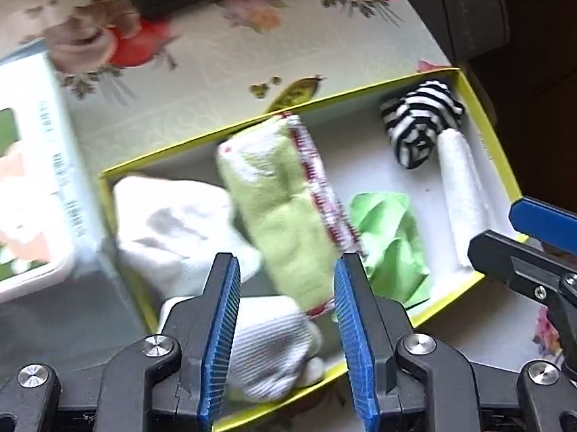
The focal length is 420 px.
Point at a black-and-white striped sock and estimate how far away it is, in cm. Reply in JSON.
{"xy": [421, 123], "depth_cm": 28.5}
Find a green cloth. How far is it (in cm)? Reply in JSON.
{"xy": [388, 241], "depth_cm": 24.3}
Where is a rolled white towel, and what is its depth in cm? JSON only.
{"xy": [465, 187], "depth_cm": 28.1}
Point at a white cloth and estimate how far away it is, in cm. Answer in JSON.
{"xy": [171, 228], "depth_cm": 20.5}
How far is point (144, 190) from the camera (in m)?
0.208
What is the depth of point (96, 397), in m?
0.068
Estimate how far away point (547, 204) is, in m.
0.175
